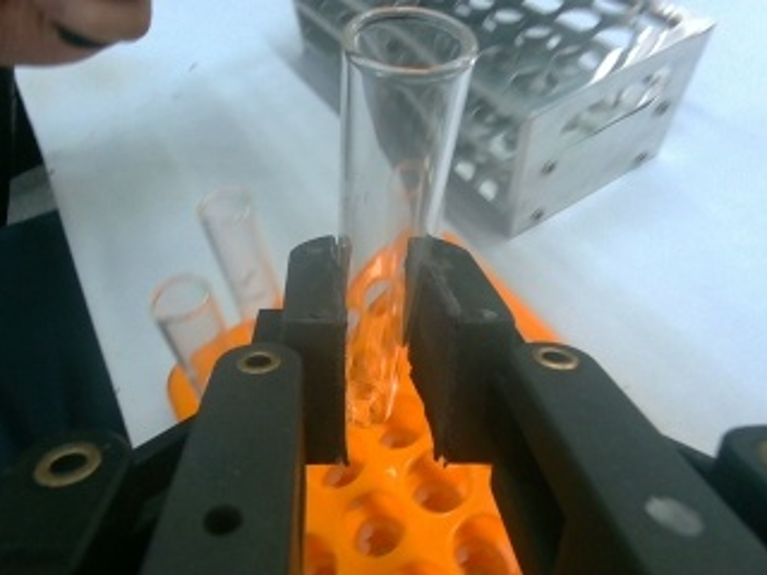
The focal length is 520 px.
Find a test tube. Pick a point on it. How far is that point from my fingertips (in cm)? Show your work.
Where the fingertips would meet: pixel (378, 317), depth ≈ 11.2 cm
Test tube: pixel (226, 212), depth ≈ 13.9 cm
Forward = object depth − fingertip depth = 13.9 − 11.2 = 2.7 cm
Right of the fingertips ≈ -3.8 cm
Down from the fingertips ≈ -2.7 cm
Straight-line distance = √(forward² + right² + down²) = √(2.7² + (-3.8)² + (-2.7)²) = 5.4 cm
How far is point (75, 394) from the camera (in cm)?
34.1
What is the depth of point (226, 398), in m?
0.066
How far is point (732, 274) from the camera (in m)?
0.234
